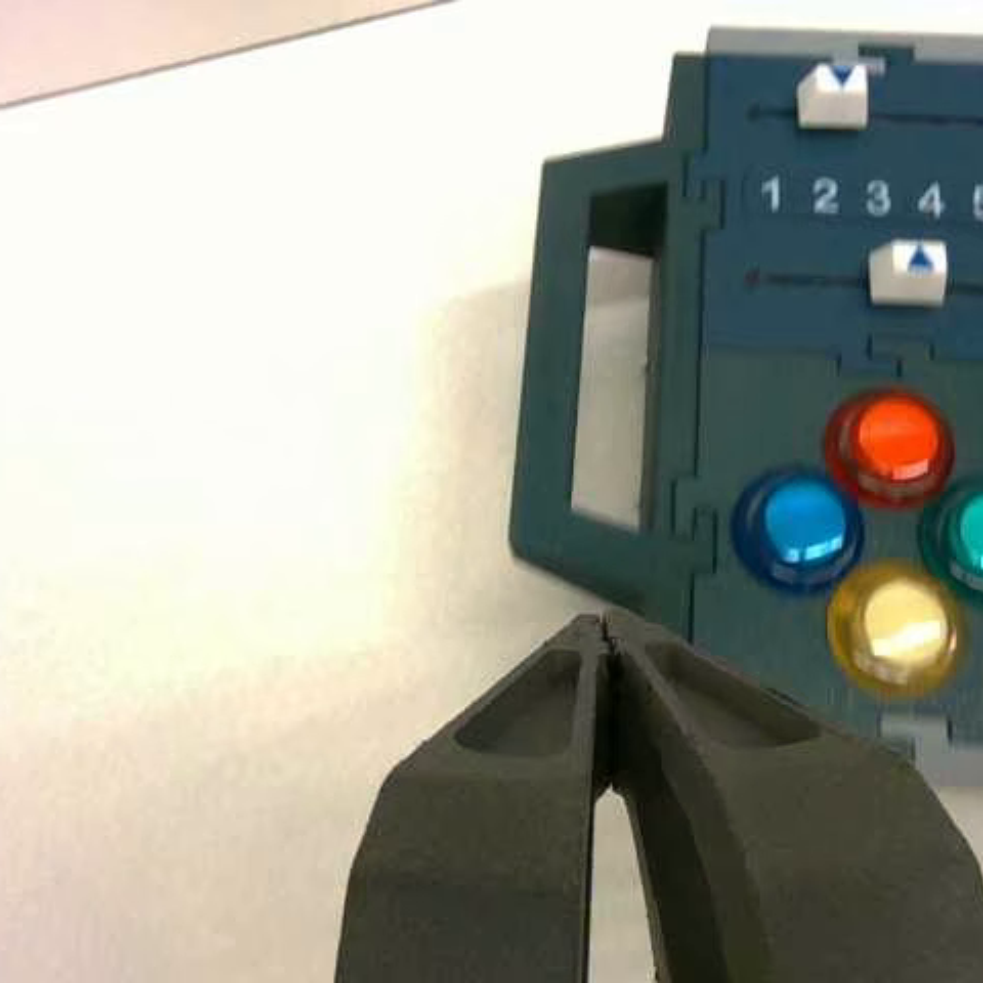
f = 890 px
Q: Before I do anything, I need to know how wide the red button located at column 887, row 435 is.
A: 3.0 centimeters
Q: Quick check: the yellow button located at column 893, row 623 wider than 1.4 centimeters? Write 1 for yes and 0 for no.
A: 1
